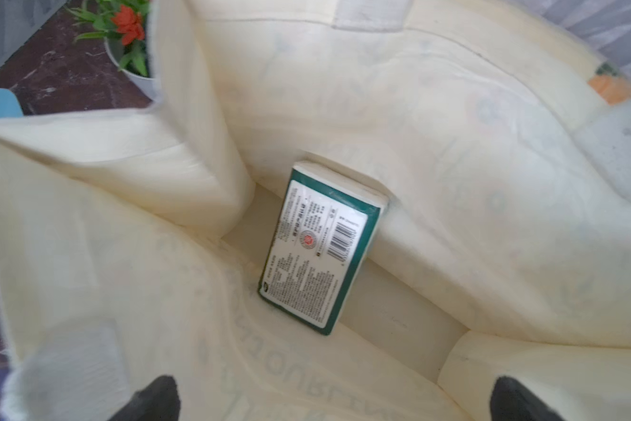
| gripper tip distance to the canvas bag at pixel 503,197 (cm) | 16.9 |
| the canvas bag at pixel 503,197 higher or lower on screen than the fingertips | higher |
